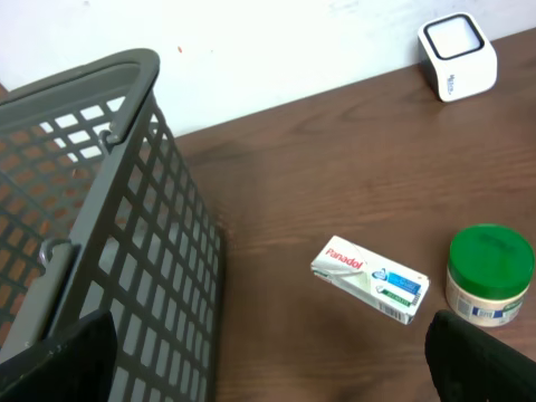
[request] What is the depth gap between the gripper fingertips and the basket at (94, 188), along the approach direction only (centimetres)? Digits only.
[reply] 14
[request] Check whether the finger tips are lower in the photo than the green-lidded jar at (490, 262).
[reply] Yep.
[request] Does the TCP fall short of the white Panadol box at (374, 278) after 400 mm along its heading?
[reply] Nope.
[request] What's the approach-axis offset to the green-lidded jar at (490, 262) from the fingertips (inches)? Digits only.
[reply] 7
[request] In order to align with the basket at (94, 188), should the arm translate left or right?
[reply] left
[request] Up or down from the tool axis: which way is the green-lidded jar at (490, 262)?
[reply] down
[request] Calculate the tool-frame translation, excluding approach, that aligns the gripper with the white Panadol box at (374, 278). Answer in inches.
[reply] right 4, down 7
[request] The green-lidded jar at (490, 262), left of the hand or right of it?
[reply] right
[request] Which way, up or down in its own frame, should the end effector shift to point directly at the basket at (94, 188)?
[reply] down
